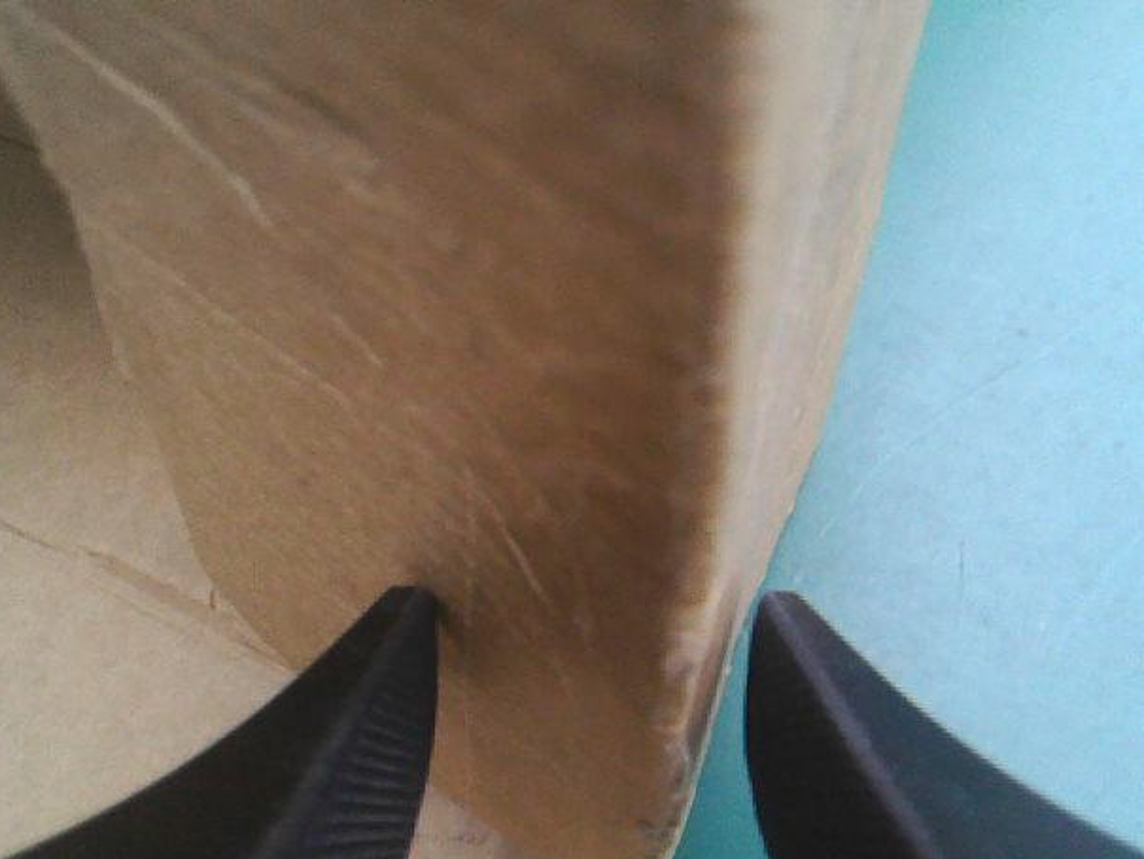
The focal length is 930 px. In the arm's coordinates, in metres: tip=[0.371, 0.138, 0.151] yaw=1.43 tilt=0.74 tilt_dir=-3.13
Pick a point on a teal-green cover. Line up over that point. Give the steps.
Teal-green cover: at (1039, 379)
Spot straight below the gripper: (592, 655)
Offset right in the picture ≈ 0.089 m
Offset up in the picture ≈ 0.069 m
Picture right, in the arm's axes = (cos(yaw), sin(yaw)) = (cos(1.43), sin(1.43)) = (0.140, 0.990)
Picture up, in the arm's axes = (-sin(yaw), cos(yaw)) = (-0.990, 0.140)
Move = offset right × picture right + offset up × picture up = 0.089 × (0.140, 0.990) + 0.069 × (-0.990, 0.140) = (-0.056, 0.098) m
Target = tip + move = (0.371, 0.138) + (-0.056, 0.098) = (0.315, 0.236) m
Length of the move = √((-0.056)² + 0.098²) = 0.113 m
Already lined up (within 0.02 m)? 0.113 ≥ 0.02, so no
